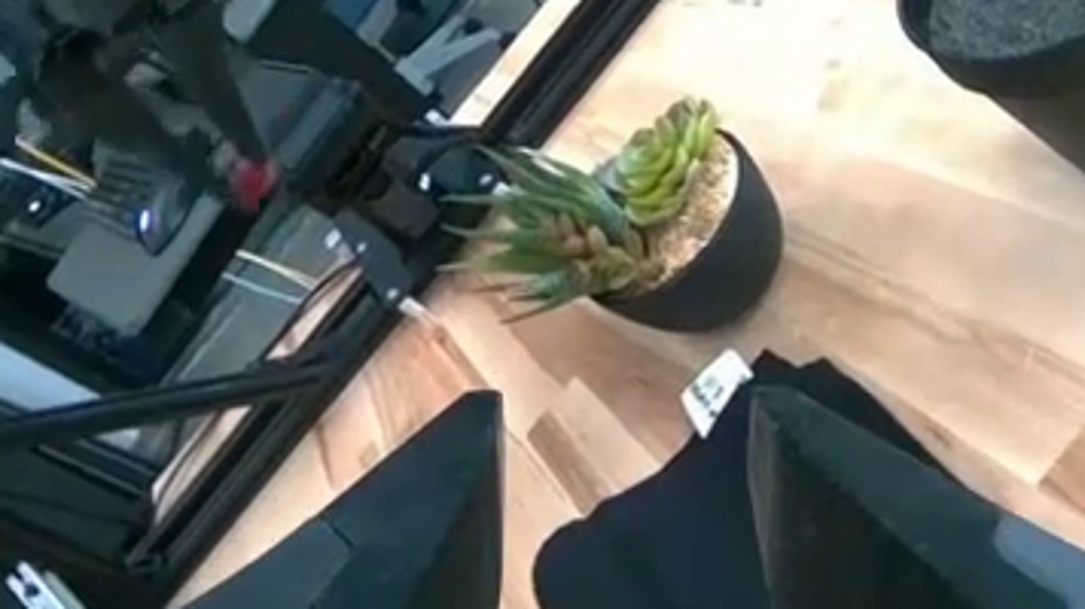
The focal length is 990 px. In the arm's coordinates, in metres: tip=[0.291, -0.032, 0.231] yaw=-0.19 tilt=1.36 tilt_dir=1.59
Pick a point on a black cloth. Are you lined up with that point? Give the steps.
Black cloth: at (644, 567)
Spot straight below the gripper: below the picture
Gap right in the picture ≈ -0.160 m
Gap up in the picture ≈ 0.165 m
Picture right, in the arm's axes = (cos(yaw), sin(yaw)) = (cos(-0.19), sin(-0.19)) = (0.982, -0.189)
Picture up, in the arm's axes = (-sin(yaw), cos(yaw)) = (0.189, 0.982)
Move = gap right * picture right + gap up * picture up = -0.160 * (0.982, -0.189) + 0.165 * (0.189, 0.982) = (-0.126, 0.192) m
Target = tip + move = (0.291, -0.032) + (-0.126, 0.192) = (0.165, 0.160) m
Distance to move = sqrt((-0.126)^2 + 0.192^2) = 0.230 m
Lined up (within 0.02 m)? 0.230 >= 0.02, so no
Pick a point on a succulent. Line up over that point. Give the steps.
Succulent: at (672, 141)
Spot straight below the gripper: below the picture
Gap right in the picture ≈ -0.074 m
Gap up in the picture ≈ 0.321 m
Picture right, in the arm's axes = (cos(yaw), sin(yaw)) = (cos(-0.19), sin(-0.19)) = (0.982, -0.189)
Picture up, in the arm's axes = (-sin(yaw), cos(yaw)) = (0.189, 0.982)
Move = gap right * picture right + gap up * picture up = -0.074 * (0.982, -0.189) + 0.321 * (0.189, 0.982) = (-0.012, 0.329) m
Target = tip + move = (0.291, -0.032) + (-0.012, 0.329) = (0.279, 0.297) m
Distance to move = sqrt((-0.012)^2 + 0.329^2) = 0.329 m
Lined up before the move (within 0.02 m)? 0.329 >= 0.02, so no
